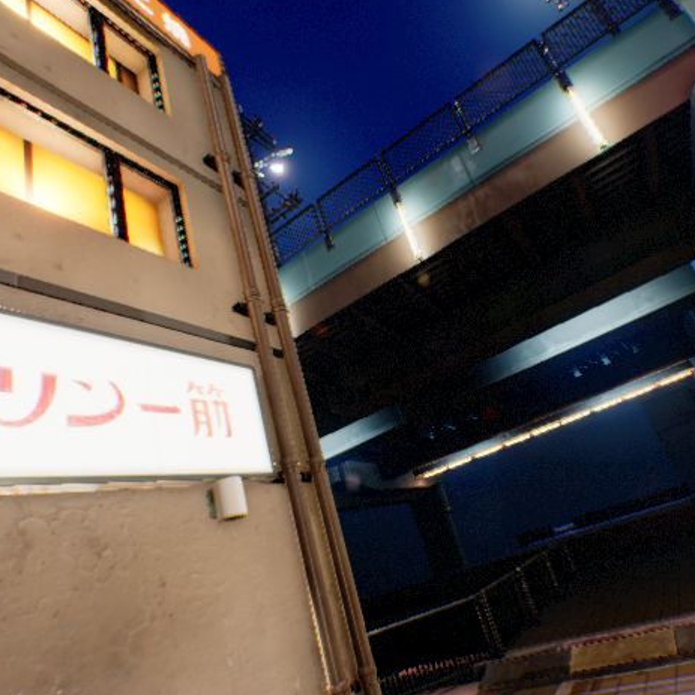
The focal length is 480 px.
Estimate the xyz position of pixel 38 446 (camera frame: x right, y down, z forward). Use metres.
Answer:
(-2.41, 0.79, 4.03)

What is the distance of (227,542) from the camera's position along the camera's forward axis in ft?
17.2

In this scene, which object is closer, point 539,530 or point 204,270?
point 204,270

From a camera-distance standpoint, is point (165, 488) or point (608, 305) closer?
point (165, 488)

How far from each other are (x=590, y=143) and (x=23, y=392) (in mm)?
11856

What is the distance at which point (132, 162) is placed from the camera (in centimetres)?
710

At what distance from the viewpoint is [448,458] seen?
37782mm

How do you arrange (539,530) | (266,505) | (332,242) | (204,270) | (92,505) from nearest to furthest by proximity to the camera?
(92,505)
(266,505)
(204,270)
(332,242)
(539,530)

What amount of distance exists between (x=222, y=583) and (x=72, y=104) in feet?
19.9

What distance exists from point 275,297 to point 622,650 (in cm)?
762

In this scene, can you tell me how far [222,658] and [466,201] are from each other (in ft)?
37.0

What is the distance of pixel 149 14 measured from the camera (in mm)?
8882

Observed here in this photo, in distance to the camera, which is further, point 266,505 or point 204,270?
point 204,270

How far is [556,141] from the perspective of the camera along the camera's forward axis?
37.4 feet

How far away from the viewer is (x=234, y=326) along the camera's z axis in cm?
702

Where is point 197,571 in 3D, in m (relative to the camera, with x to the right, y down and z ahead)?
(-1.45, 2.21, 4.81)

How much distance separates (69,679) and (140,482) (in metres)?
1.52

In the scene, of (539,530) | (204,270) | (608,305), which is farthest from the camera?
(539,530)

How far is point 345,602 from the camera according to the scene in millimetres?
5770

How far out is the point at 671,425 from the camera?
41.8 metres

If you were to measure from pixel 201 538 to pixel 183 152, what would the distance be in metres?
5.96

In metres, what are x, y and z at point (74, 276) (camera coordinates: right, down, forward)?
(-2.80, -0.72, 5.34)

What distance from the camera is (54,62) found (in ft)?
21.8
